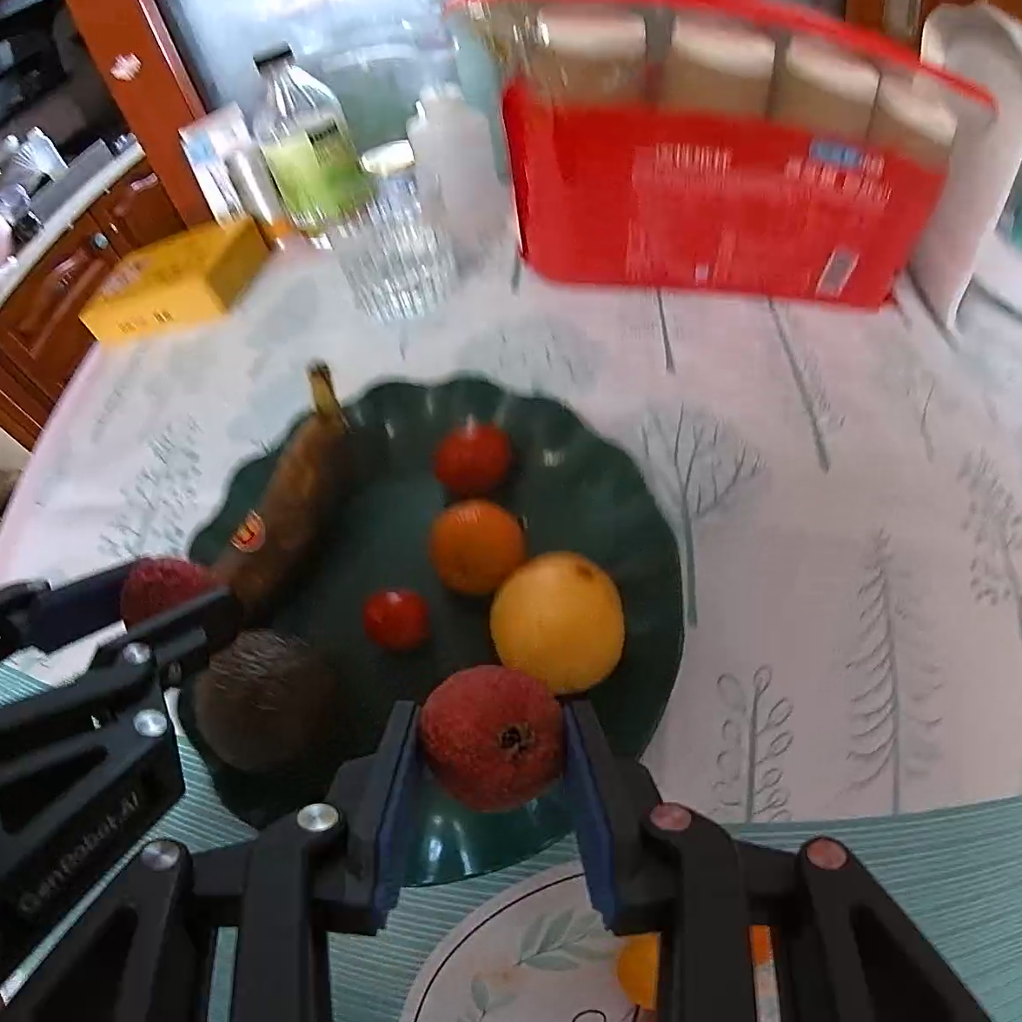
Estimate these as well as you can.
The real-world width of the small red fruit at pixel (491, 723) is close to 1in.
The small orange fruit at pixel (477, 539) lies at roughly 8in from the camera.
